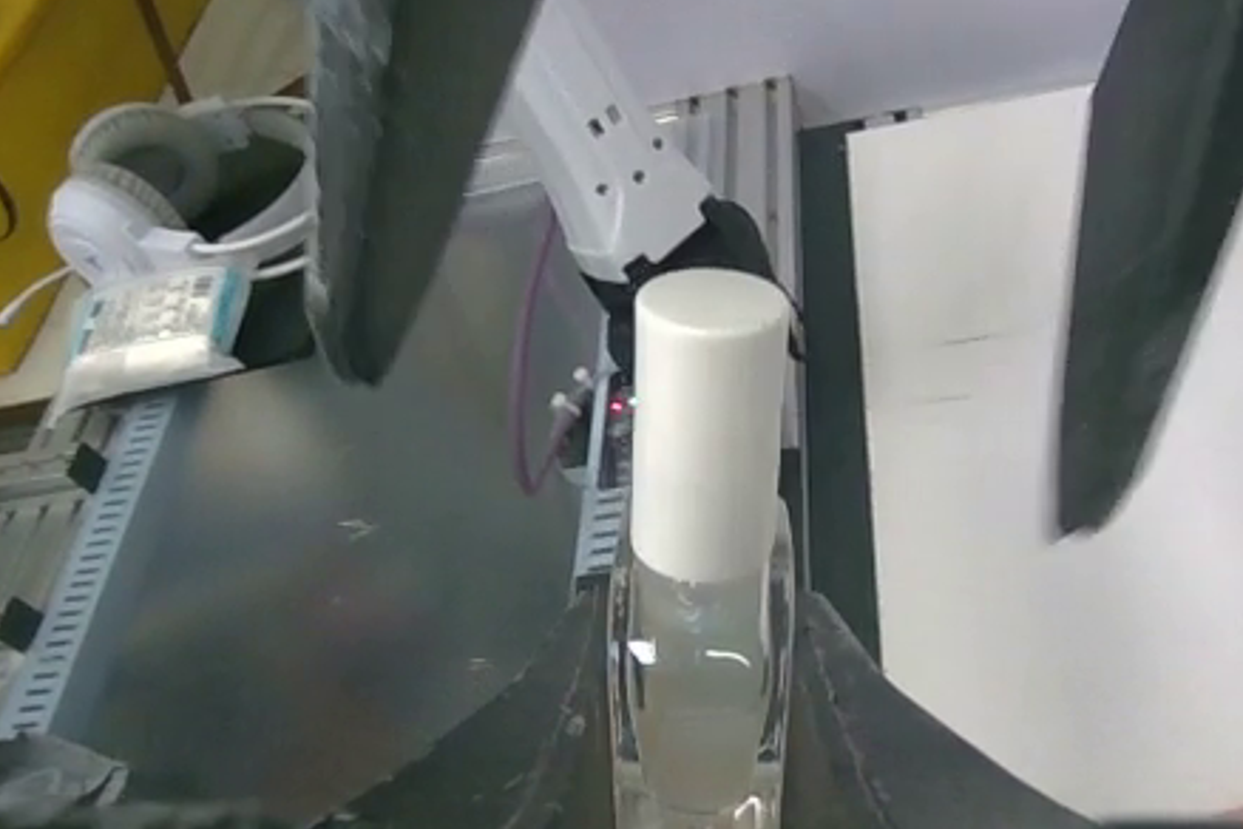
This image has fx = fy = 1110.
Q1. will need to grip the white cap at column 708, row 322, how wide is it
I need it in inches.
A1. 0.6

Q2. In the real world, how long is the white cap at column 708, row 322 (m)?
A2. 0.032

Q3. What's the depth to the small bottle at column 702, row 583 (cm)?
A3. 11.7

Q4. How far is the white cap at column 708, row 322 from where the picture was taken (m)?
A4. 0.104

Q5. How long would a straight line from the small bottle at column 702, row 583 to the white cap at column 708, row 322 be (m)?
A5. 0.028

